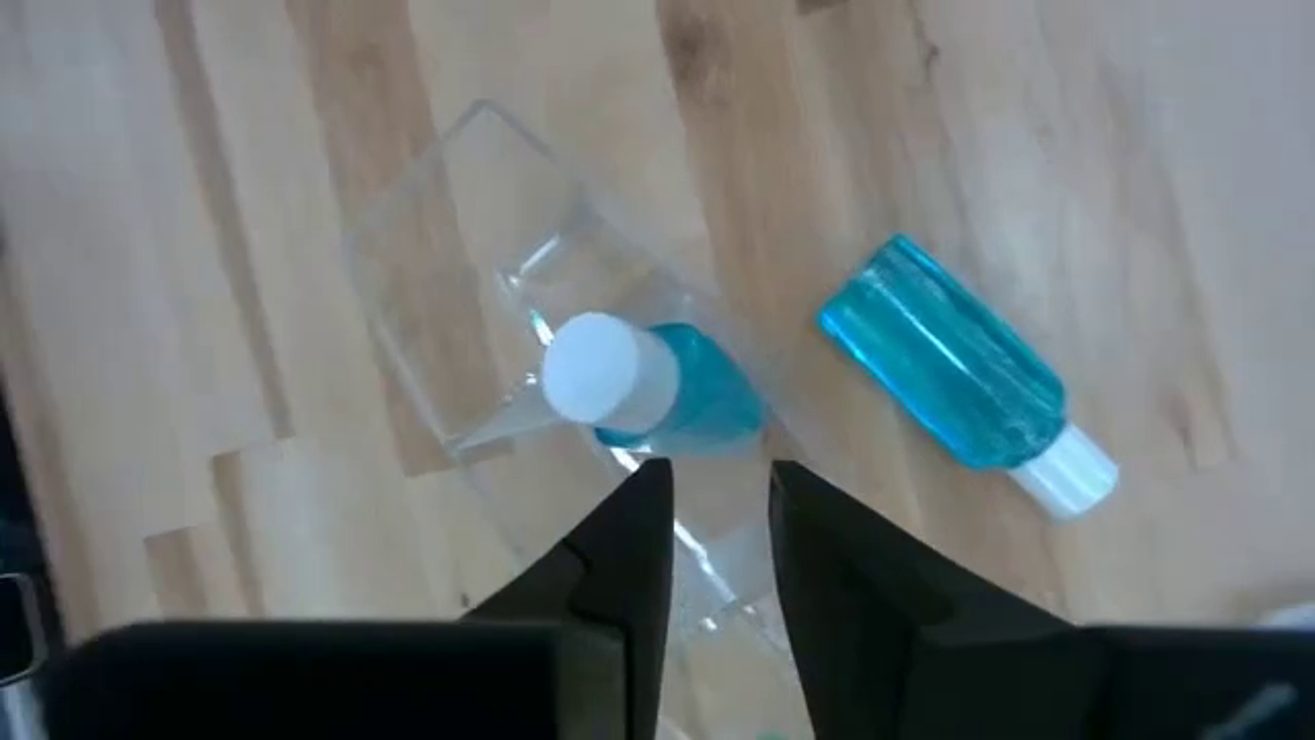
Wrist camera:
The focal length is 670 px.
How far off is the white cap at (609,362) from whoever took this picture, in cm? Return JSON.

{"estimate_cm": 12.9}

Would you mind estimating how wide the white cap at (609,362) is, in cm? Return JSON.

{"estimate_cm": 2.8}

